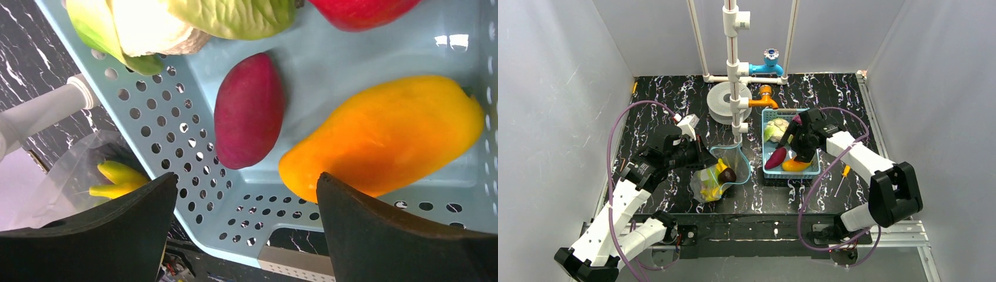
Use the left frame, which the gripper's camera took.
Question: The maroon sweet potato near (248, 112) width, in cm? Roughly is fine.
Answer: 5 cm

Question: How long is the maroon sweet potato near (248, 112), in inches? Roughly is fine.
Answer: I'd say 3 in.

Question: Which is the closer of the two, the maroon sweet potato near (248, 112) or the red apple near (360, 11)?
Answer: The red apple, it seems.

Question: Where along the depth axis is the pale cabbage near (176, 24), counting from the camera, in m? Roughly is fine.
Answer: Around 0.11 m.

